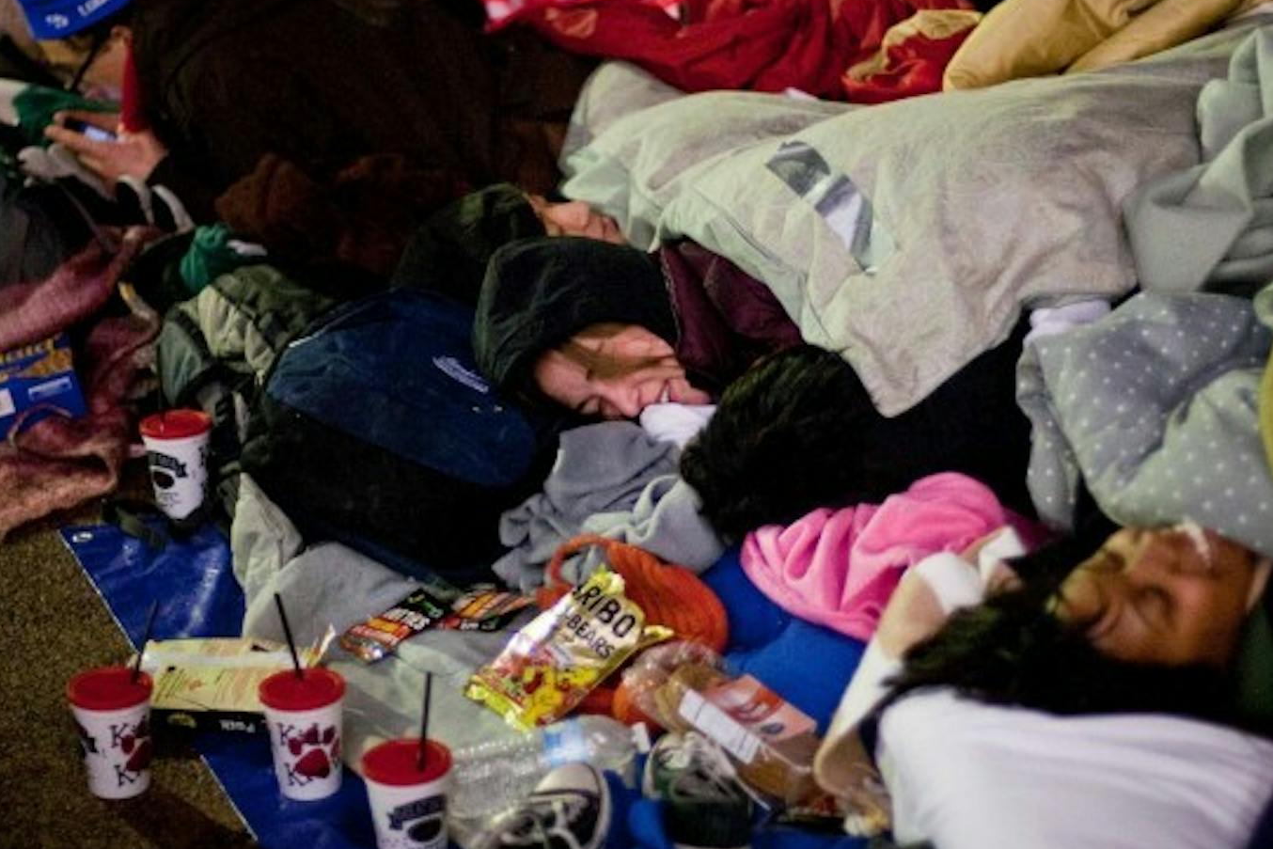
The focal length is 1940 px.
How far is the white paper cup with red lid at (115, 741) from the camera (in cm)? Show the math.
Edges: (109, 666), (109, 801)
Physical size ≈ 15.2 cm
Size in the image = 801 − 666 = 135 px
Distance from the camera = focal length × physical size / size in the image = 1940 × 15.2 / 135 = 218.4 cm
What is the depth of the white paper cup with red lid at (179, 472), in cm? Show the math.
Edges: (174, 409), (174, 522)
Physical size ≈ 16.2 cm
Size in the image = 522 − 409 = 113 px
Distance from the camera = focal length × physical size / size in the image = 1940 × 16.2 / 113 = 278.1 cm
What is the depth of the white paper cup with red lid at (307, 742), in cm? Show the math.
Edges: (302, 668), (302, 802)
Physical size ≈ 15.1 cm
Size in the image = 802 − 668 = 134 px
Distance from the camera = focal length × physical size / size in the image = 1940 × 15.1 / 134 = 218.6 cm
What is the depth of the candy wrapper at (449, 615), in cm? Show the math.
Edges: (337, 649), (531, 599)
Physical size ≈ 25.5 cm
Size in the image = √((531 − 337)² + (649 − 599)²) = 200 px
Distance from the camera = focal length × physical size / size in the image = 1940 × 25.5 / 200 = 247.3 cm
